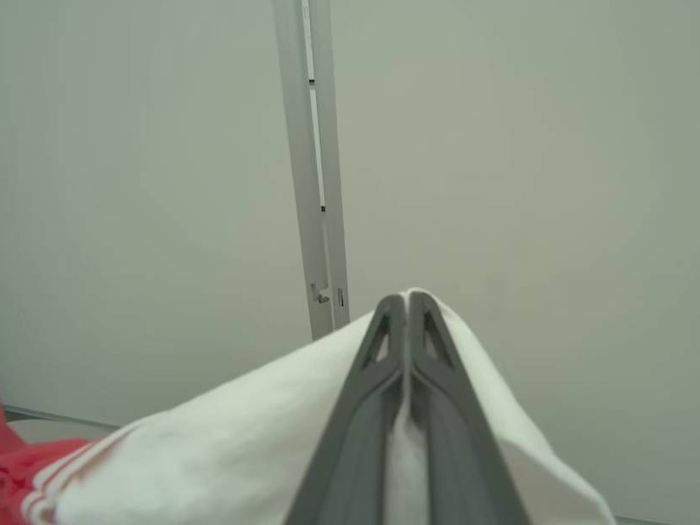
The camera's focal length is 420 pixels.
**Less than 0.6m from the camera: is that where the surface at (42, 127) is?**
No.

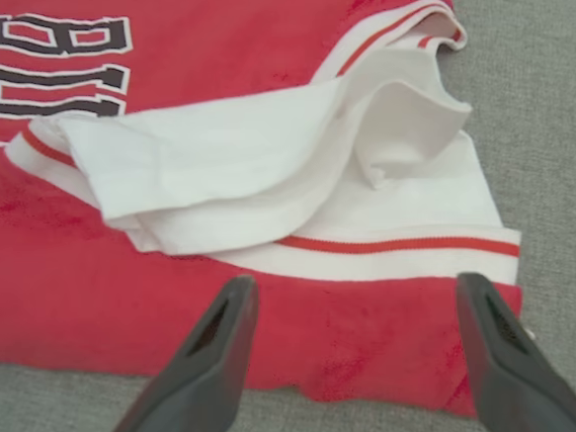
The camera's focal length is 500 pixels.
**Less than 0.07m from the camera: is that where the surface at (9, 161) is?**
No.

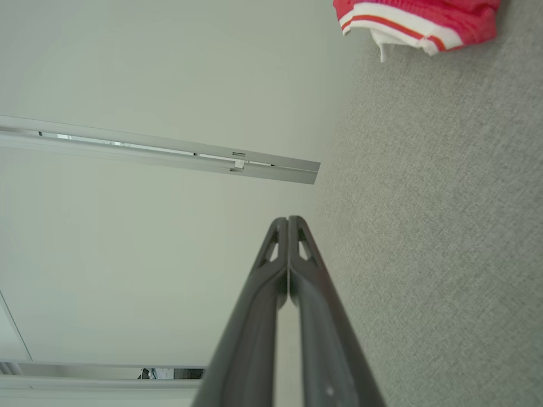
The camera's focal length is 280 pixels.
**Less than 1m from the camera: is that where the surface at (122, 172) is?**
Yes.

